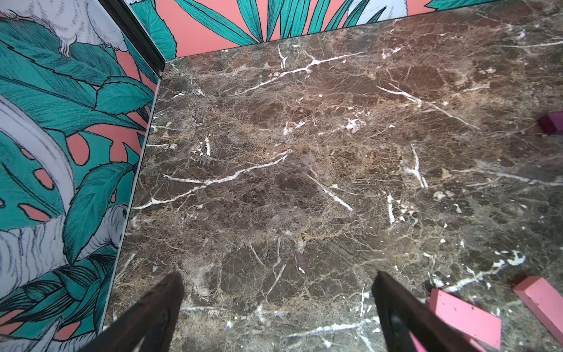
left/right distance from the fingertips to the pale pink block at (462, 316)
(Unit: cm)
Probably 20.5 cm right.
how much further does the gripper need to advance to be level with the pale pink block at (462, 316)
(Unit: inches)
The pale pink block at (462, 316) is 2.5 in ahead.
